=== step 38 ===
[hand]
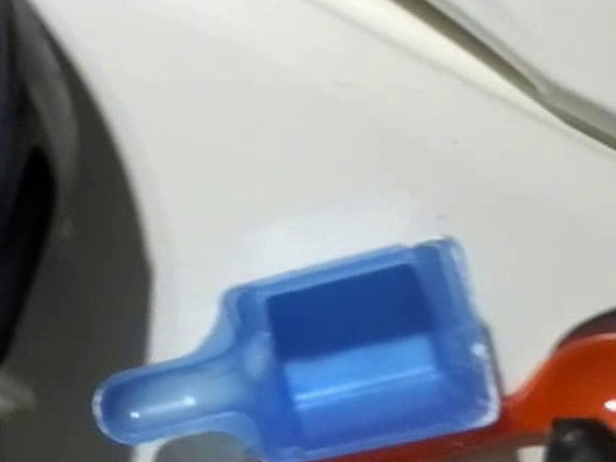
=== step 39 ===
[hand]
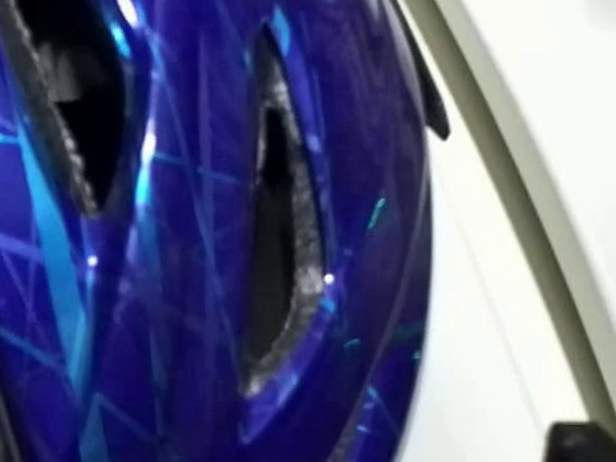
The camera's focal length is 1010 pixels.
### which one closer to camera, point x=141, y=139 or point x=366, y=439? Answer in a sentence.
Checking point x=141, y=139 against point x=366, y=439, the one with less depth is point x=141, y=139.

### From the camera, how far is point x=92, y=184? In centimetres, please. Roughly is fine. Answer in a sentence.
From the lens, point x=92, y=184 is about 16 centimeters away.

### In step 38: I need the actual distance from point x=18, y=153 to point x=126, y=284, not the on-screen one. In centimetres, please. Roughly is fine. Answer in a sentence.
Taking depth into account, point x=18, y=153 and point x=126, y=284 are 10 centimeters apart.

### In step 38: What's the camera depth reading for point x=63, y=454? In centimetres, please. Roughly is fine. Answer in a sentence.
From where the picture was taken, point x=63, y=454 is about 37 centimeters away.

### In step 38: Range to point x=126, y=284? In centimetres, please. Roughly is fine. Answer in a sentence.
Point x=126, y=284 is at a depth of 37 centimeters.

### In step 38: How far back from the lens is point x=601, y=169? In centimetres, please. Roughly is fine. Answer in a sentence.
From the lens, point x=601, y=169 is about 39 centimeters away.

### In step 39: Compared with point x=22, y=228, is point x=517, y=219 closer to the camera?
No.

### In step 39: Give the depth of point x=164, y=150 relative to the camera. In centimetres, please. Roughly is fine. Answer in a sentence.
The z-distance from the camera to point x=164, y=150 is 16 centimeters.

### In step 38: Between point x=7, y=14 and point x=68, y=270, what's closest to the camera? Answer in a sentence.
Of point x=7, y=14 and point x=68, y=270, the one in front from the camera's view is point x=7, y=14.

